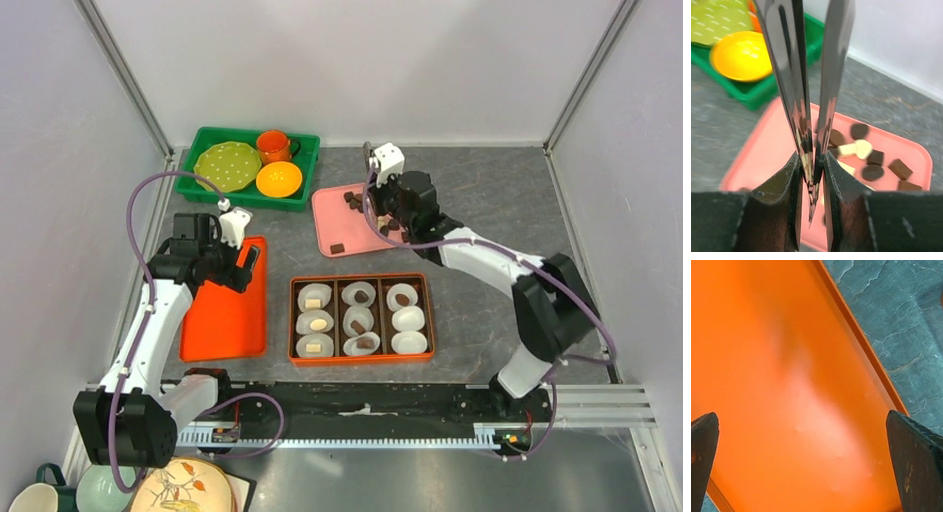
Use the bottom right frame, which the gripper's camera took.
The lateral move that lines the hand up with the flat orange tray at pixel (x=746, y=348) is 5.1 centimeters left.
In the gripper's forward direction, the gap from the tips to the flat orange tray at pixel (x=746, y=348) measures 11.6 centimeters.
